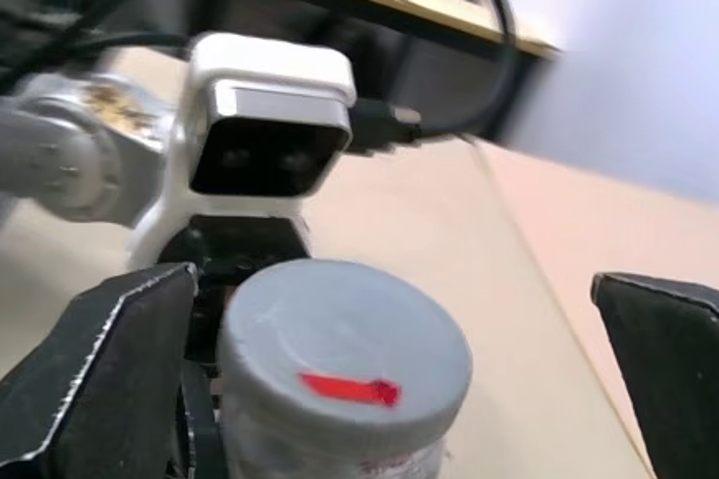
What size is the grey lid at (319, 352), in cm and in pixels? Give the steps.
Actual span ≈ 5.1 cm
Edges: (221, 326), (466, 391)
Span in the image = √((466 − 221)² + (391 − 326)²) = 253 px
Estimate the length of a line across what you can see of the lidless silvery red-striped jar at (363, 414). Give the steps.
Actual span ≈ 4.6 cm
Edges: (223, 385), (446, 431)
Span in the image = √((446 − 223)² + (431 − 385)²) = 228 px
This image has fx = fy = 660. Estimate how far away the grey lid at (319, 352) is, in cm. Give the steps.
Distance = focal length × actual span ÷ span in the image = 660 × 5.1 ÷ 253 = 13.3 cm
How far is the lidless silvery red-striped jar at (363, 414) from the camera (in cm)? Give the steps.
Distance = focal length × actual span ÷ span in the image = 660 × 4.6 ÷ 228 = 13.3 cm
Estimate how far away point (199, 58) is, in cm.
18.2
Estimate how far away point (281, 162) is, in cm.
19.9
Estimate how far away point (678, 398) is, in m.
0.082
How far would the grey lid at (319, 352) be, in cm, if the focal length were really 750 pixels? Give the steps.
Distance = focal length × actual span ÷ span in the image = 750 × 5.1 ÷ 253 = 15.1 cm
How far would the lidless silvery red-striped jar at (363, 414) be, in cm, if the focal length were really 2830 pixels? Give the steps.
Distance = focal length × actual span ÷ span in the image = 2830 × 4.6 ÷ 228 = 57.1 cm
